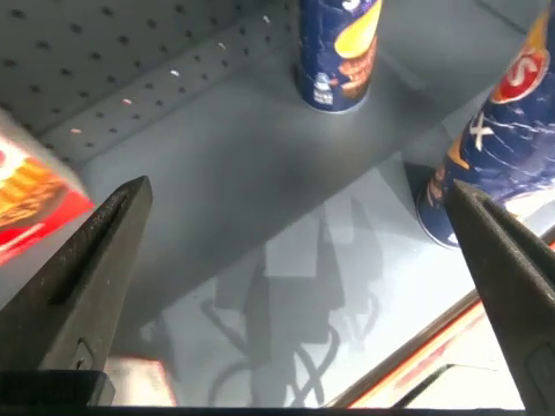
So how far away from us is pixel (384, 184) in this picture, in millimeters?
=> 319 mm
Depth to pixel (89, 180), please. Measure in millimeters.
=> 341 mm
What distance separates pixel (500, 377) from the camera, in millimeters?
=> 266 mm
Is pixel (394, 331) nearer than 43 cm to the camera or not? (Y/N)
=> Y
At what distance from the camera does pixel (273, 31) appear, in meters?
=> 0.365 m
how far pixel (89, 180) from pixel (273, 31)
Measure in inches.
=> 8.7 in
